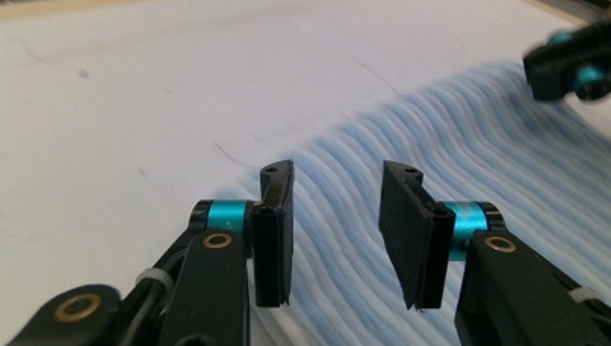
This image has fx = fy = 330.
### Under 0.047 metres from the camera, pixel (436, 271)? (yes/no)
No.

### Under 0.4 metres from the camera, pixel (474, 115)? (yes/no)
Yes.

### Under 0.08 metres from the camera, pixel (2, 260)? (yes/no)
No.

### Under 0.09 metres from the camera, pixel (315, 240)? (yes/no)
No.

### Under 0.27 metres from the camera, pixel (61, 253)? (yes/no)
Yes.

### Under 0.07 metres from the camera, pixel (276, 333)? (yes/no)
No.

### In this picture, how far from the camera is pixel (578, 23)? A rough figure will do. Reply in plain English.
I'd estimate 0.42 metres.

